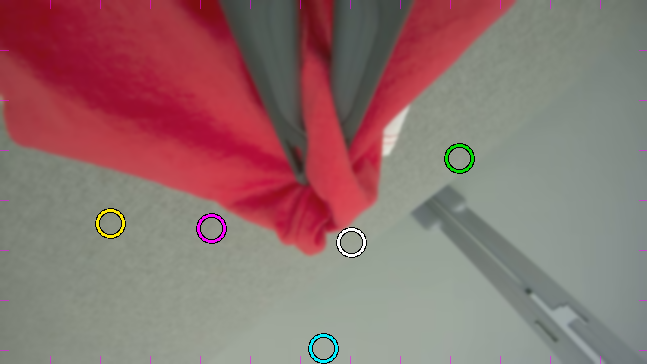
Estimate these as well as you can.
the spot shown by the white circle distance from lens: 272 millimeters
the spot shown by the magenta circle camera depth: 186 millimeters
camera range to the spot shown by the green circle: 246 millimeters
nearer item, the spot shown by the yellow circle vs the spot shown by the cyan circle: The spot shown by the yellow circle
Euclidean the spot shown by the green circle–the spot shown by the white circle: 141 millimeters
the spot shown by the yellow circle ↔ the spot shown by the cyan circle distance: 561 millimeters
